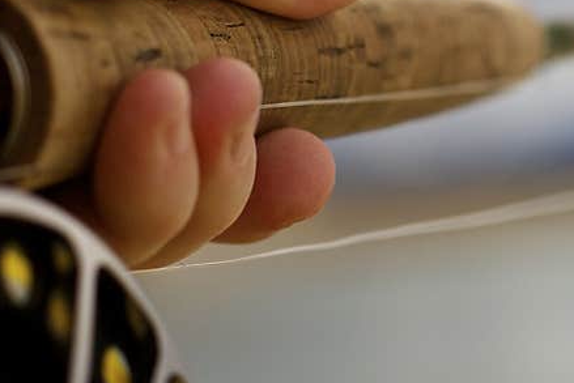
checking depth order, pixel <135, 177> or the cork rod grip nearer the camera?
(A) the cork rod grip (B) pixel <135, 177>
(B)
Pixel <102, 148> from the cork rod grip at pixel <288, 58>, distance?
(A) 2.5 cm (B) 8.5 cm (C) 1.4 cm (D) 4.7 cm
(B)
What's the range from the camera to pixel <102, 148>?
(A) 10.8 cm (B) 26.3 cm (C) 41.2 cm (D) 16.8 cm
(C)
How far does the camera sit from pixel <37, 26>?
(A) 141.4 cm (B) 74.5 cm (C) 20.7 cm (D) 39.2 cm
(D)
distance camera pixel <80, 55>
(A) 75.6 cm (B) 40.0 cm
(B)
What distance separates pixel <135, 177> from pixel <37, 26>?
(A) 2.3 cm (B) 0.7 cm (C) 1.3 cm (D) 4.0 cm
(D)
